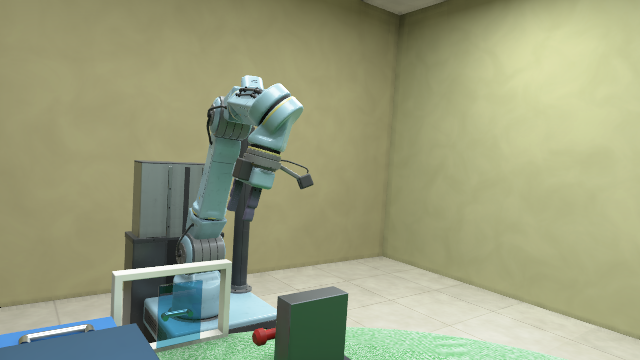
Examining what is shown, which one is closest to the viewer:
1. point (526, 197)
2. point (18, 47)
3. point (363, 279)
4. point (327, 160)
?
point (18, 47)

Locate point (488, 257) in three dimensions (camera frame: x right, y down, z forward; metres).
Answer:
(1.662, 0.764, 4.033)

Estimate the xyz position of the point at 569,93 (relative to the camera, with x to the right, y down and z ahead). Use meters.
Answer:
(2.116, -0.734, 3.469)

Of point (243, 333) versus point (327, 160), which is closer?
point (243, 333)

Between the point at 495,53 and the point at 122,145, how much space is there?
351.9cm

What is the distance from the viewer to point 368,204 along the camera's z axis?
16.315ft

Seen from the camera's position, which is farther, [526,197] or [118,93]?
[526,197]

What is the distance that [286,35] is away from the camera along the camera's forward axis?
4.093 m

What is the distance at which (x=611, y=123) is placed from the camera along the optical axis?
322.2cm

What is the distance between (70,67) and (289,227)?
239.9 cm

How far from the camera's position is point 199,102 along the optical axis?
362.5cm

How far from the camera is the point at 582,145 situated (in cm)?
338.3

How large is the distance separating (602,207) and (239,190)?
3.445m

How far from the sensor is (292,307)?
75.5 centimetres

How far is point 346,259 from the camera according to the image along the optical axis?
4834mm

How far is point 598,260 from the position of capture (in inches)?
129.04

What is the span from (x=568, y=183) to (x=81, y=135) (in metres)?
3.949

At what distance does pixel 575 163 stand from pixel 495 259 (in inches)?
45.25

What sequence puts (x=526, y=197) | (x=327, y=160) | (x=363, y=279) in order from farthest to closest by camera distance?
(x=327, y=160) → (x=363, y=279) → (x=526, y=197)

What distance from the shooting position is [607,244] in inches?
127.16

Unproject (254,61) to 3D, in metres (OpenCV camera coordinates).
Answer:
(-0.626, -1.133, 3.909)

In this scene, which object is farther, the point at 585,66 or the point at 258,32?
the point at 258,32

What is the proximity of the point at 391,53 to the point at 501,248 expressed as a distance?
2594 millimetres
